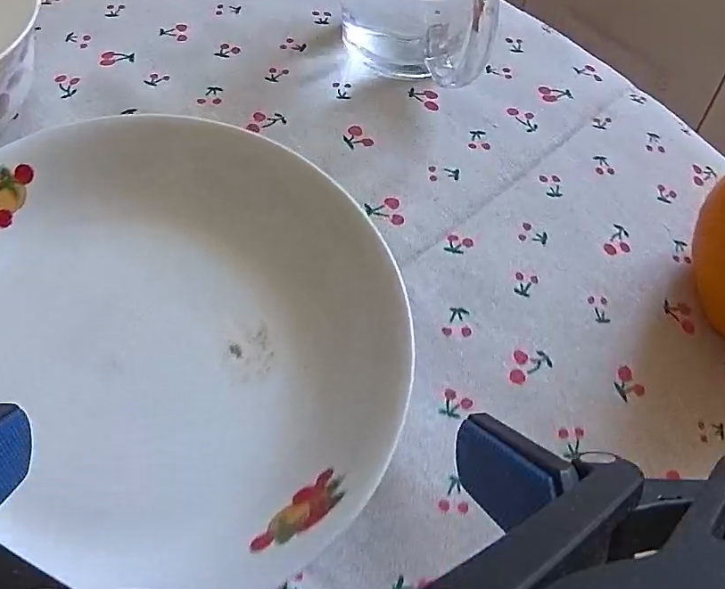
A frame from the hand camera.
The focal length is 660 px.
[request] At what distance from the camera does the point at (427,306) appear in millimetres? No need to be exact. Use a full sentence.
[reply] From the look of it, the point at (427,306) is 243 mm from the camera.
[request] Work out how far the point at (501,114) is from the camera's viewpoint. Report lengths in millimetres. No need to be exact. Use a full sentence.
[reply] The camera's distance to the point at (501,114) comes out to 304 mm.
[request] Tell me how far into the scene the point at (120,575) sits, measured from the camera. Report lengths in millimetres. No need to be exact. Use a full sentence.
[reply] The distance between the lens and the point at (120,575) is 174 mm.
[request] How much further away from here is the point at (658,248) than the point at (211,372) in millimetres? No need to be exact. Use a full sentence.
[reply] The point at (658,248) is farther from the camera than the point at (211,372) by 56 mm.
[request] What's the range from the camera to the point at (696,69) in millimetres? No need to be exact. Use a full sentence.
[reply] The image puts the point at (696,69) at a depth of 912 mm.
